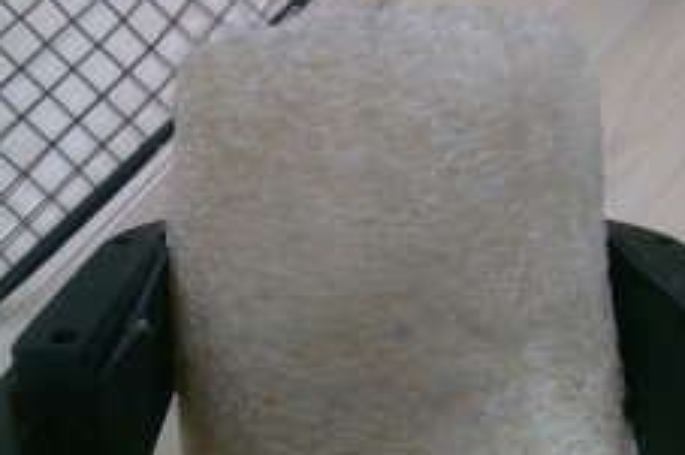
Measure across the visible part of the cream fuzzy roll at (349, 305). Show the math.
Actual size ≈ 5.5 cm
Endpoints: (180, 316), (608, 290)
Apparent size = √((608 − 180)² + (316 − 290)²) = 429 px
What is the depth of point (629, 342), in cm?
8.5
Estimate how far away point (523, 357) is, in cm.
7.7
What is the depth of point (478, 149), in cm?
7.6
